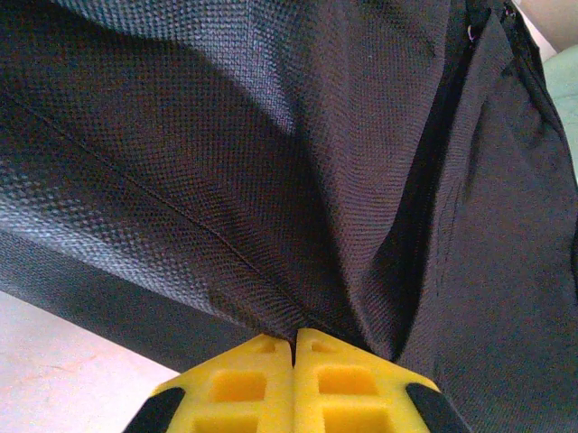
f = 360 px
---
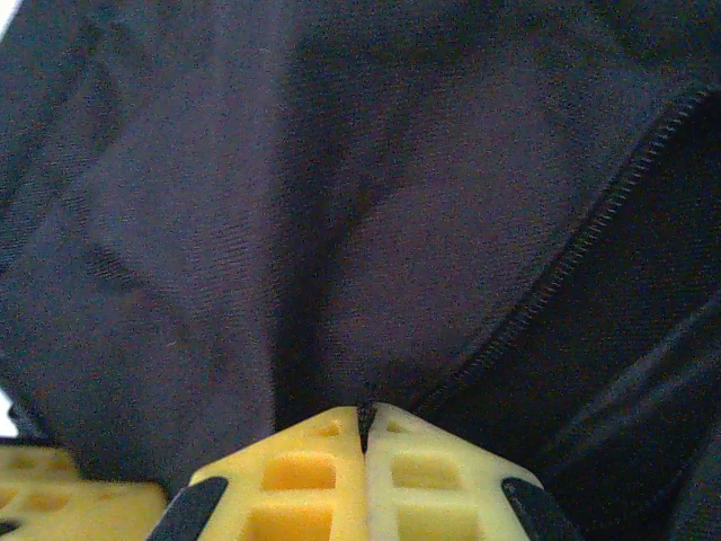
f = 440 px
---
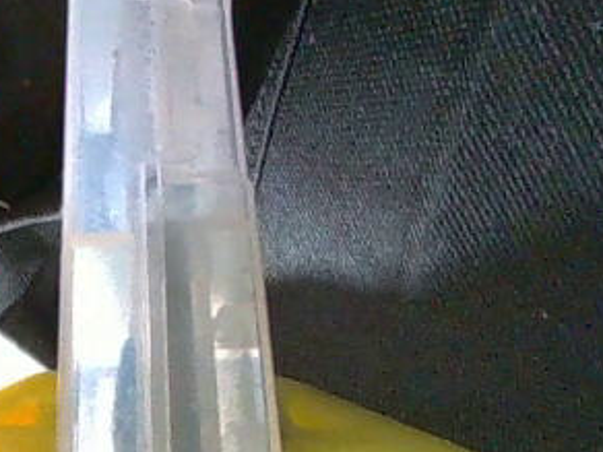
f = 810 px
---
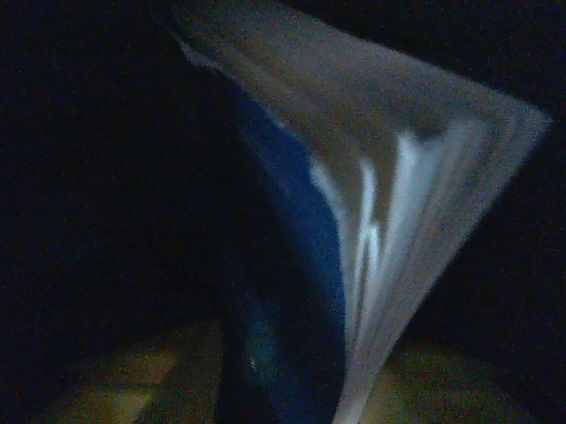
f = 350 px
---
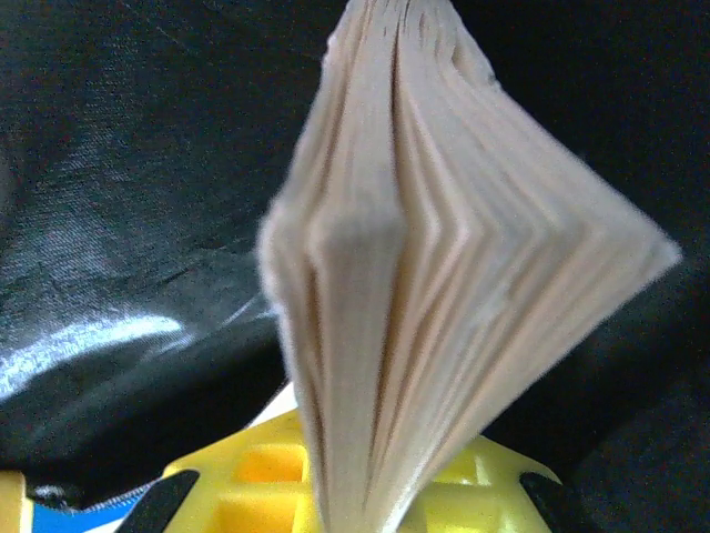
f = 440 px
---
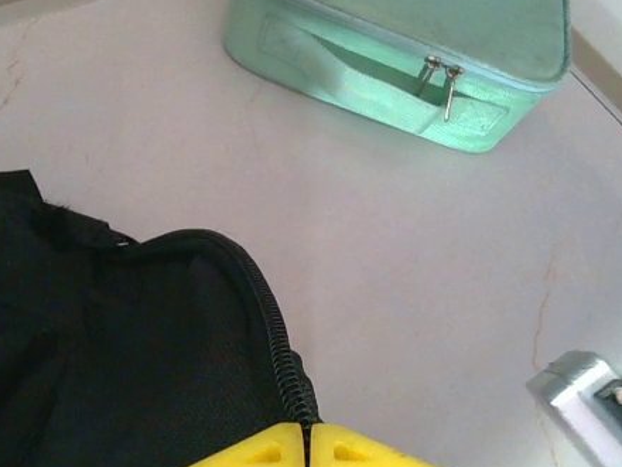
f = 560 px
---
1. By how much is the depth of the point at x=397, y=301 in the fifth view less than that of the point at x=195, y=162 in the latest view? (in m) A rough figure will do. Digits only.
0.33
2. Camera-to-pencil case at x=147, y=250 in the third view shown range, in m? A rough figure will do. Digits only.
0.07
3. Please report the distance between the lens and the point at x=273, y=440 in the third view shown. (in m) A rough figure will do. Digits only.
0.06
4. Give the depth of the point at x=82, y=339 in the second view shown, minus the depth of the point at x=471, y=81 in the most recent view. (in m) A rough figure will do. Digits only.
-0.24
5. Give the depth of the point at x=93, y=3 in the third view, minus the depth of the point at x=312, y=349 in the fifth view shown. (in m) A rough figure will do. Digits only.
0.02
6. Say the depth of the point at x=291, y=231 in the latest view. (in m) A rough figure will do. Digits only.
0.39
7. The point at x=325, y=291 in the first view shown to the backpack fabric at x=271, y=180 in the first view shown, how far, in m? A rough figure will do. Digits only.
0.03
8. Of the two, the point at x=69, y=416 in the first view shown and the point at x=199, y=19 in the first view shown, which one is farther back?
point at x=69, y=416 in the first view shown
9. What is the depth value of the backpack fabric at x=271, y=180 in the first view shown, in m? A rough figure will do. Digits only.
0.10
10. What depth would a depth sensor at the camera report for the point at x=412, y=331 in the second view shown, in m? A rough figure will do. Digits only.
0.11
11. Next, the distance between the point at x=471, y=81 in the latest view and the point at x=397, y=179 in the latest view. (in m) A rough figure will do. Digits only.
0.09
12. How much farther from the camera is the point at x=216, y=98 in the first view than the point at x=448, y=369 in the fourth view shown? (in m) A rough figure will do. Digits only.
0.02
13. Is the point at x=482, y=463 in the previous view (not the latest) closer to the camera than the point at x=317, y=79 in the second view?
yes
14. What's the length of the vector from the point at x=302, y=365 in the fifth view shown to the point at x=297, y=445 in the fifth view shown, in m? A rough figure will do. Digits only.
0.02
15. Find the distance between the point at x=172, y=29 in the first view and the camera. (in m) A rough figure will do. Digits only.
0.08
